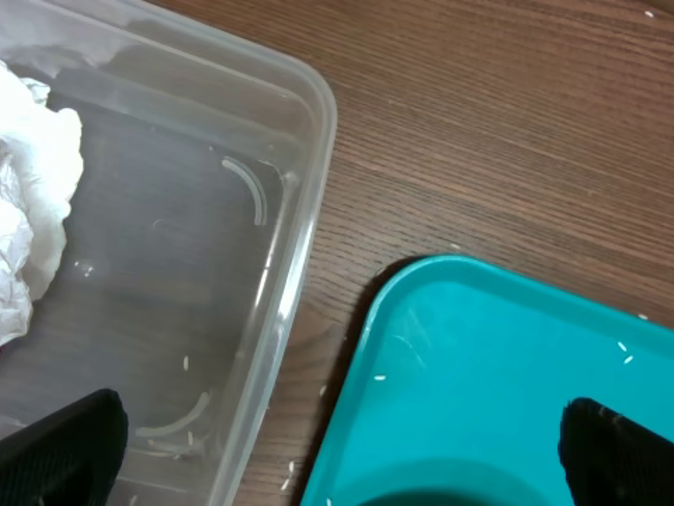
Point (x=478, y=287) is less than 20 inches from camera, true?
yep
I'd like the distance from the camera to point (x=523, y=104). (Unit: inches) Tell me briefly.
Point (x=523, y=104) sits about 10.9 inches away.
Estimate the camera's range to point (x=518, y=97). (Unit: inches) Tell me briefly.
It's roughly 10.9 inches from the lens.
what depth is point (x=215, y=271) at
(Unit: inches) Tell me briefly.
Depth: 9.5 inches.
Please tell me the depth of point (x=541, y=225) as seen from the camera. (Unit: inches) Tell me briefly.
I'd estimate 10.7 inches.
